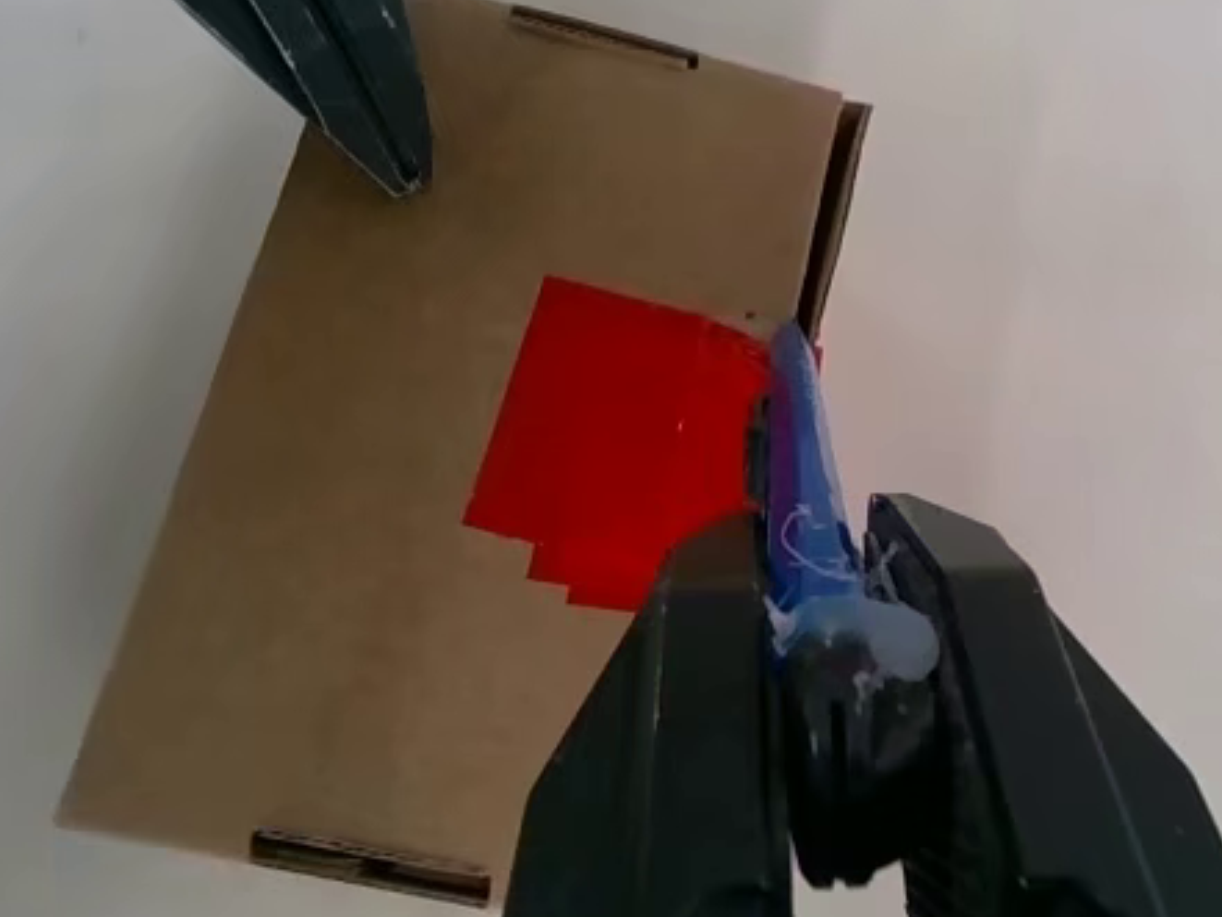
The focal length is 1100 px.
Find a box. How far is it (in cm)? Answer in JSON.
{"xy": [347, 682], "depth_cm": 14.0}
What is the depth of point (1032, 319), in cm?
25.8
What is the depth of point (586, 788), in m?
0.063
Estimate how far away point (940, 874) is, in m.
0.068
